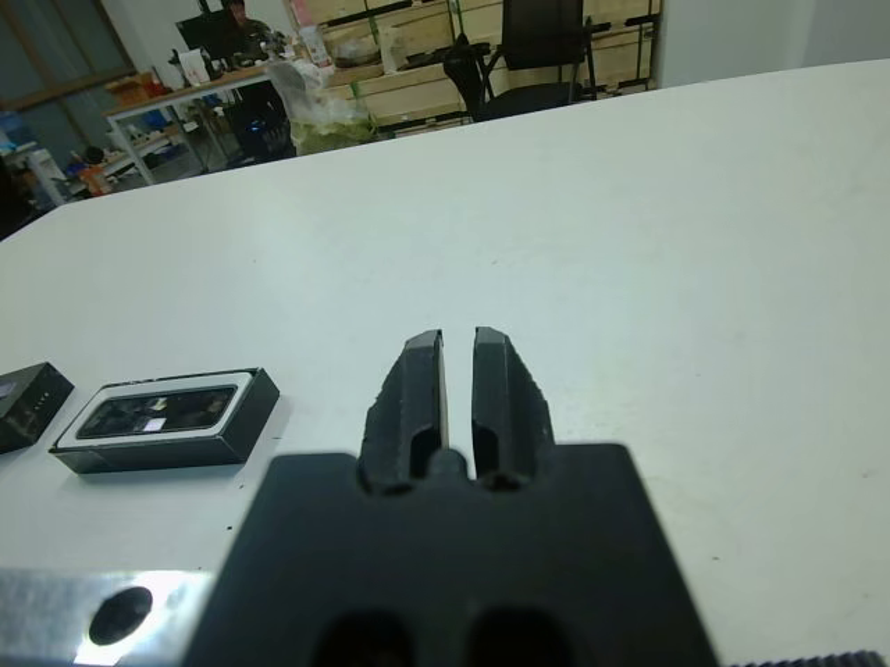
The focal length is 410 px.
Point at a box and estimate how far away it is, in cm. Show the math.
Position in the image: (167, 442)
Edge pixels: (64, 429), (271, 413)
Apparent size = √((271 − 64)² + (429 − 413)²) = 208 px
Real size ≈ 11.2 cm
Depth = focal length × real size / apparent size = 410 × 11.2 / 208 = 22.1 cm
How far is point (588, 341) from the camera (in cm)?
22.8
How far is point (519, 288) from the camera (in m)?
0.278
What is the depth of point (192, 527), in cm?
18.6
